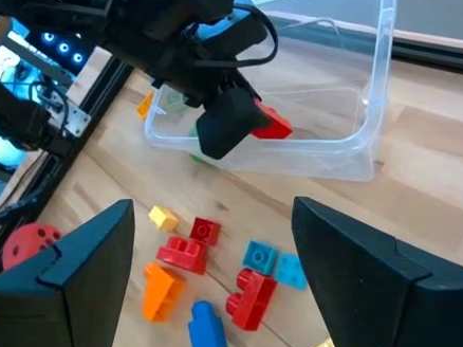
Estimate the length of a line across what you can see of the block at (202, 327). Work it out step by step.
Real size: about 4.0 cm
Opposite edges: (189, 330), (222, 324)
Apparent size = sqrt((222 - 189)^2 + (330 - 324)^2) = 34 px
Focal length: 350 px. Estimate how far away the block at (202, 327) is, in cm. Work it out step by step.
Distance from the camera = focal length * real size / apparent size = 350 * 4.0 / 34 = 41.2 cm
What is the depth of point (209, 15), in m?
0.251
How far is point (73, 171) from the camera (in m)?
0.724
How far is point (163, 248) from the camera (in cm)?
48.4
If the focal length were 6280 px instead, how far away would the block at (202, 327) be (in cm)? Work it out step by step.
Distance from the camera = focal length * real size / apparent size = 6280 * 4.0 / 34 = 738.8 cm
